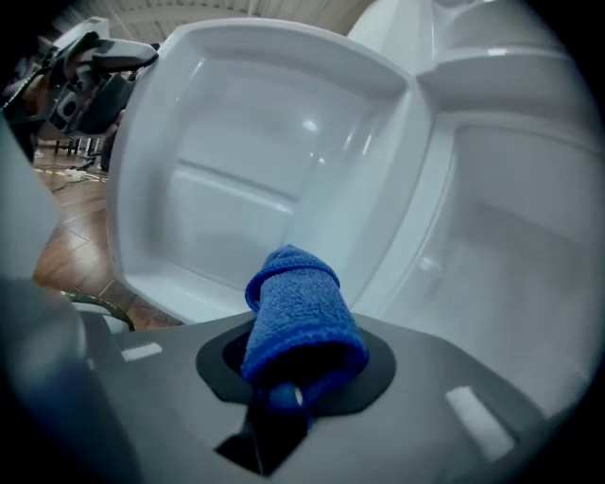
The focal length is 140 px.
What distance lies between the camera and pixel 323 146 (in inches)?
5.50

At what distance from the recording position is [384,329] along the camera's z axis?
0.06 m

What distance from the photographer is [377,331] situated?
0.06 m

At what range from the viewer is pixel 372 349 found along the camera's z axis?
0.05 metres

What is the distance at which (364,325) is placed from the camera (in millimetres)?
70

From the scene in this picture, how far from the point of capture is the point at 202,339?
5.3 centimetres

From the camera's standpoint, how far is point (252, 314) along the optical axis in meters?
0.08

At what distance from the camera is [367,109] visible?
0.12m

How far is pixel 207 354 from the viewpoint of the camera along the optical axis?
0.04 metres
